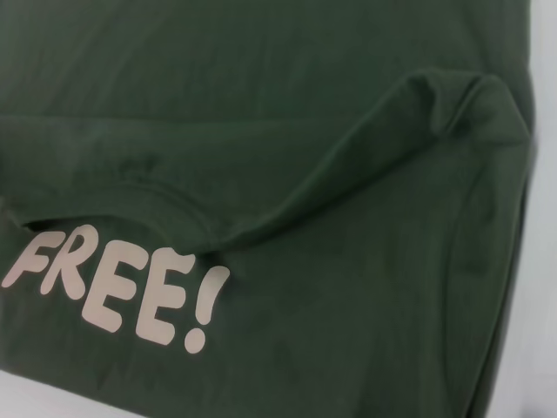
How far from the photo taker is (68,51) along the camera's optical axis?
451 mm

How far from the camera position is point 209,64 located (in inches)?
14.42

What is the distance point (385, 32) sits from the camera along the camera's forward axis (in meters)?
0.306

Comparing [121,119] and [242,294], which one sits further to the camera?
[121,119]

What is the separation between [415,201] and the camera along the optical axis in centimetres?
26.4

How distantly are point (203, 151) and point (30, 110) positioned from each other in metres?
0.200

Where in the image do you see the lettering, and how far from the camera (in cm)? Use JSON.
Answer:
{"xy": [114, 288], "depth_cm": 34.0}

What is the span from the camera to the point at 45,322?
0.360 metres

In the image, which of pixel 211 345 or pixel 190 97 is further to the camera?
pixel 190 97

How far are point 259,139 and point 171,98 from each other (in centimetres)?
8.9

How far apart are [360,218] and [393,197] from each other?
20 mm

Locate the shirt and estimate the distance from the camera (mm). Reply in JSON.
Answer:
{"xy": [262, 104], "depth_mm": 332}

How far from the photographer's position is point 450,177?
259 mm

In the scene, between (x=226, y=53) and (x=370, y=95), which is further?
(x=226, y=53)

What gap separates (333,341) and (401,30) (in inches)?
6.98

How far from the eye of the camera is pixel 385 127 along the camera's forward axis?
0.925ft

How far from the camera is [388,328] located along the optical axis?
0.251m

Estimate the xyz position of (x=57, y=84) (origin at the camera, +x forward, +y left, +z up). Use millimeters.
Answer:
(443, 188, 104)

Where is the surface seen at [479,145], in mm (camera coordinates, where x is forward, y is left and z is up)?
(258, -95, 31)
